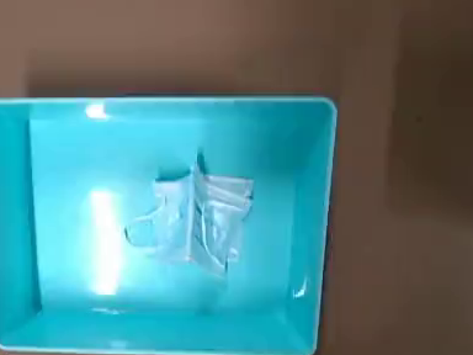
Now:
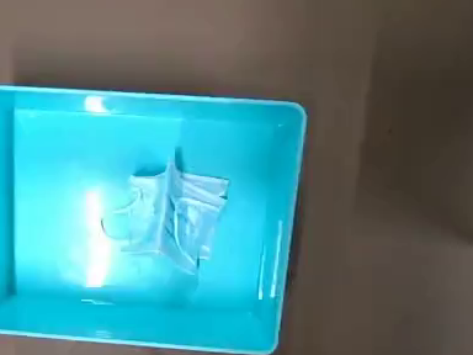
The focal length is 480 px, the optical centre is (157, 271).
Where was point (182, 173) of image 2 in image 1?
[206, 175]
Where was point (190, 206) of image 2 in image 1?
[216, 209]
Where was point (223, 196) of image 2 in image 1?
[249, 196]
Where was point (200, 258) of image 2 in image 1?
[228, 261]
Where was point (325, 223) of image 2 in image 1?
[356, 218]
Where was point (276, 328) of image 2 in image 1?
[314, 330]
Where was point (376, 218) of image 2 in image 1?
[408, 210]
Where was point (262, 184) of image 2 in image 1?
[289, 181]
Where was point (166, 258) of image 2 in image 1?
[195, 263]
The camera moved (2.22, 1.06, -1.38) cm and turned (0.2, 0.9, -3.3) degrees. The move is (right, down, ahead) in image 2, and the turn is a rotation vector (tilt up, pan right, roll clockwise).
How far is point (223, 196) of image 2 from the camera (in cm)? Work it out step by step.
Match in image 1: (249, 196)
Lens distortion: small
Without the rotation = (249, 196) rotated by (-0.2, -0.9, 3.3) degrees = (245, 203)
Parallax in x = 245 - 223 = 22 px
Pixels from centre = 245 - 157 = 88 px
Depth = (focal length · move right - pixels from centre · move ahead) / parallax = (480 · 2.22 - 88 · (-1.38)) / 22 = (1065.6 - (-121.44)) / 22 = 1187.04 / 22 = 54.0 cm
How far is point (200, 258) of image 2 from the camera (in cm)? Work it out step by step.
Match in image 1: (228, 261)
Lens distortion: small
Without the rotation = (228, 261) rotated by (-0.2, -0.9, 3.3) degrees = (221, 267)
Parallax in x = 221 - 200 = 21 px
Pixels from centre = 221 - 157 = 64 px
Depth = (focal length · move right - pixels from centre · move ahead) / parallax = (480 · 2.22 - 64 · (-1.38)) / 21 = (1065.6 - (-88.32)) / 21 = 1153.92 / 21 = 54.9 cm
